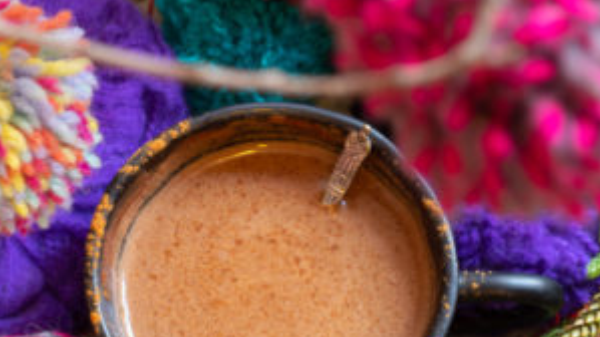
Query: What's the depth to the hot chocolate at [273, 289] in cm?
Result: approximately 39.8 cm
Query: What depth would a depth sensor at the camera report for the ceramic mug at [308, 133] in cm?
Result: approximately 40.9 cm
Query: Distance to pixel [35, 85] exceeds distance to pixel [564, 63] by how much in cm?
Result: approximately 9.7 cm
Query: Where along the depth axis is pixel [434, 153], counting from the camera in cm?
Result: approximately 24.6 cm
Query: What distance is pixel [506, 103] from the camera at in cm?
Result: approximately 24.0 cm
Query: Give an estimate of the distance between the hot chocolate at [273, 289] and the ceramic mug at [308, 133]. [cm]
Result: approximately 4.2 cm
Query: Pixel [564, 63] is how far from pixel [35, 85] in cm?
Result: approximately 13.9 cm
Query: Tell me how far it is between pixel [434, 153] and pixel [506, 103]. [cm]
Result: approximately 1.5 cm
